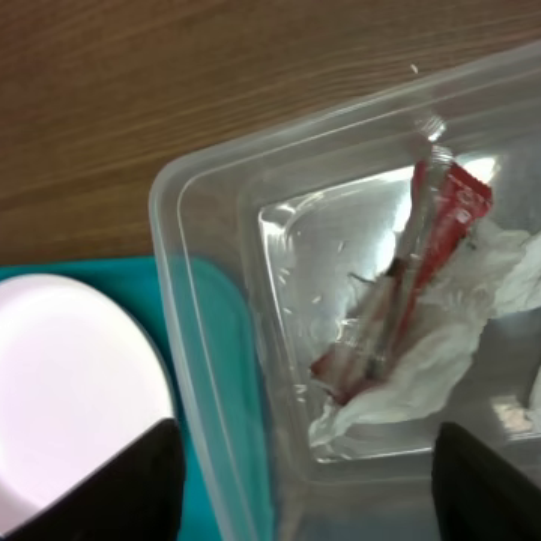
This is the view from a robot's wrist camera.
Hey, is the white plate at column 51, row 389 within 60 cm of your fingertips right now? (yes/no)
Yes
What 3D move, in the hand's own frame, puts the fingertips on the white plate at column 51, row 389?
17.8 cm to the left, 14.5 cm down, 19.8 cm forward
